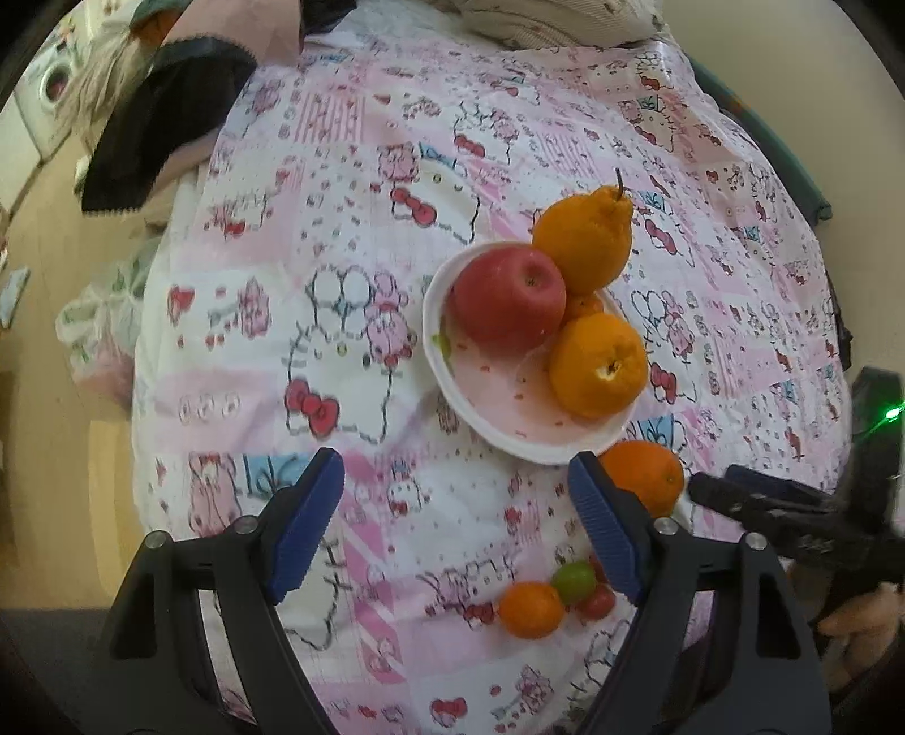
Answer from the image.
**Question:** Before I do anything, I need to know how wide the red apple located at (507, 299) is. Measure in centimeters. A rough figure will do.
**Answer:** 8

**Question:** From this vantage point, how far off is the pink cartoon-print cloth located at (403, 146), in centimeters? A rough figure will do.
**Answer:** 34

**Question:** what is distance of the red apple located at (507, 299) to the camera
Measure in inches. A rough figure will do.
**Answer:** 9

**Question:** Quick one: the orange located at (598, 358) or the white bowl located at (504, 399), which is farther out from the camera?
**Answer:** white bowl

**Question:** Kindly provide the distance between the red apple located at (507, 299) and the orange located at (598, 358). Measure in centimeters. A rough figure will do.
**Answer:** 8

